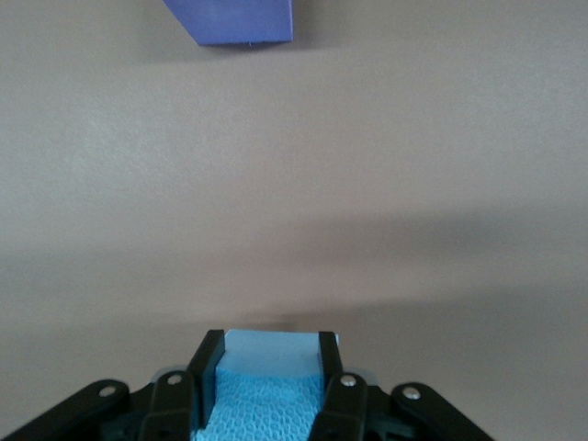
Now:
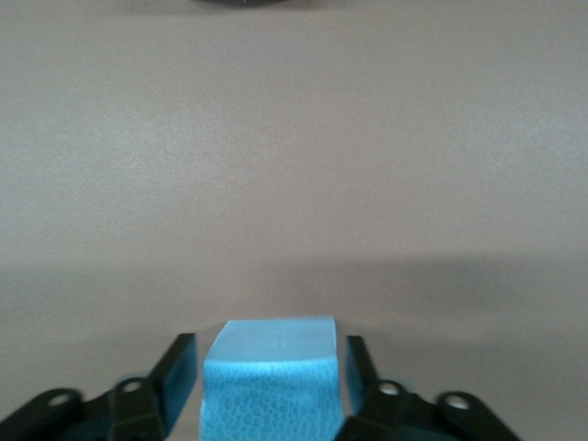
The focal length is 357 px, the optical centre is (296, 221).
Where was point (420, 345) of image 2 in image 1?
[417, 334]
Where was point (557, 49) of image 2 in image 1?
[528, 74]
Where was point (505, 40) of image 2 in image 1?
[484, 68]
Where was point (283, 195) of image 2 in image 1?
[295, 216]
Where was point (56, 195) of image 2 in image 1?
[98, 227]
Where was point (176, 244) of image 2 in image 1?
[207, 263]
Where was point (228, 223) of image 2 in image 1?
[249, 243]
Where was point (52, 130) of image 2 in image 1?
[89, 171]
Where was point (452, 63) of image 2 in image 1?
[437, 91]
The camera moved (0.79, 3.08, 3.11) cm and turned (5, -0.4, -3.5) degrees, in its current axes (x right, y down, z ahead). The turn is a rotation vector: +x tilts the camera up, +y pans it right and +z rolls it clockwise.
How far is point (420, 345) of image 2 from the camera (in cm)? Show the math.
Same point in image 1: (417, 334)
Lens distortion: small
Without the rotation = (417, 334) rotated by (-5, 0.4, 3.5) degrees = (416, 377)
Parallax in y = 377 − 345 = 32 px
Pixels from centre = 377 − 221 = 156 px
Depth = (focal length × move down − pixels from centre × move ahead) / parallax = (357 × 3.08 − 156 × 3.11) / 32 = (1099.56 − 485.16) / 32 = 614.4 / 32 = 19.2 cm
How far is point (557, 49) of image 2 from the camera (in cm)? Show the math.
Same point in image 1: (528, 74)
Lens distortion: small
Without the rotation = (528, 74) rotated by (-5, 0.4, 3.5) degrees = (532, 123)
Parallax in y = 123 − 49 = 74 px
Pixels from centre = 123 − 221 = -98 px
Depth = (focal length × move down − pixels from centre × move ahead) / parallax = (357 × 3.08 − (-98) × 3.11) / 74 = (1099.56 − (-304.78)) / 74 = 1404.34 / 74 = 19.0 cm
